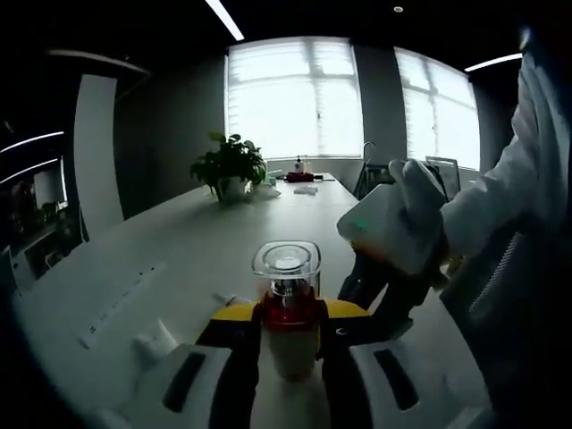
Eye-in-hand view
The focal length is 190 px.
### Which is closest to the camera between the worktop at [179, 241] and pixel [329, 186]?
worktop at [179, 241]

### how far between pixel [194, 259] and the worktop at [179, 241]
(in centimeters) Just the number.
14.2

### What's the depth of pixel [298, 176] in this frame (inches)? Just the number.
54.7

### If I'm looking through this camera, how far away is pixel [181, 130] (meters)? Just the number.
2.290

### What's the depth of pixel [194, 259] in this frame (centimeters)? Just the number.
40.4

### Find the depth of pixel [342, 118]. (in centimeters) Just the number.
212.8

